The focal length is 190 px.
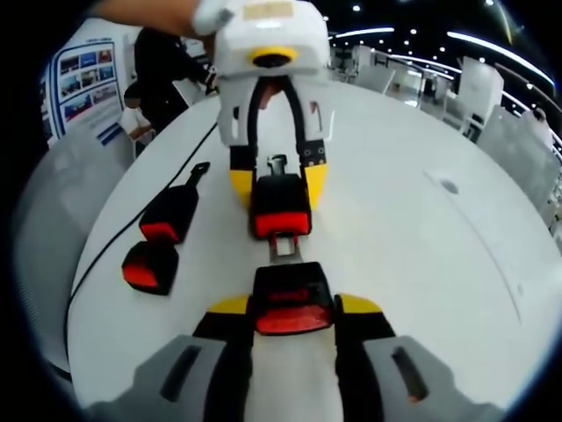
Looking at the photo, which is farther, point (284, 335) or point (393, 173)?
point (393, 173)

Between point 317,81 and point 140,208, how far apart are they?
26.7 cm

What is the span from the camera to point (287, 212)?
0.483 feet

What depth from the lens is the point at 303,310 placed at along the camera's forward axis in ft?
0.311

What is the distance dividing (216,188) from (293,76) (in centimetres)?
16.0

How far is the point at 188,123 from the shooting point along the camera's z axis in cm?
47.0

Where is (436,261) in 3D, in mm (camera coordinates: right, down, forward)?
(148, 47, 135)

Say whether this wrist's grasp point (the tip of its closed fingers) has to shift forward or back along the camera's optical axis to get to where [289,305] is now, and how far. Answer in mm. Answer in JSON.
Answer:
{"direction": "back", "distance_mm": 29}

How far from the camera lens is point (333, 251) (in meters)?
0.153

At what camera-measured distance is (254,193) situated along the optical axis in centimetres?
16.6

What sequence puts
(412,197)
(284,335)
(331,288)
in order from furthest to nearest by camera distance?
1. (412,197)
2. (331,288)
3. (284,335)

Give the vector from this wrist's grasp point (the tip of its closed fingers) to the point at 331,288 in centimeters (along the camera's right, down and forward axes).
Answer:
(2.9, -0.5, 0.5)

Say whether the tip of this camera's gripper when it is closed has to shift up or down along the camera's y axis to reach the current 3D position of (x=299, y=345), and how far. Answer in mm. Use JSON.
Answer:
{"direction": "down", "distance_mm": 26}

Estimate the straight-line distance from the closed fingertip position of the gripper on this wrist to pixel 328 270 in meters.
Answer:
0.037

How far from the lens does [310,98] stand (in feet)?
0.409

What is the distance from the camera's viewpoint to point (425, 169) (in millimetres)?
251

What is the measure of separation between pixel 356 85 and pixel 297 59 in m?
1.593

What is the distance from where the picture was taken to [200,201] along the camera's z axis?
0.204 m

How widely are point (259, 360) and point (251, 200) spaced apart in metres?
0.134

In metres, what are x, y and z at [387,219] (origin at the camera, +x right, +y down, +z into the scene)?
(0.106, 0.005, 0.176)

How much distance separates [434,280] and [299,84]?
0.669 ft

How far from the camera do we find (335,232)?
16.8 centimetres

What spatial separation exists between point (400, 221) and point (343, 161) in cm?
12.5

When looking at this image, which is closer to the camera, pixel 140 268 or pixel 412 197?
pixel 140 268

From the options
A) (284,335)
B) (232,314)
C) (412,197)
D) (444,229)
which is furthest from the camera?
(412,197)

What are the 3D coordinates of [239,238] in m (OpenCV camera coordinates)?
(-0.045, 0.022, 0.166)

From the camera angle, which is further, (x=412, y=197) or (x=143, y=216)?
(x=412, y=197)
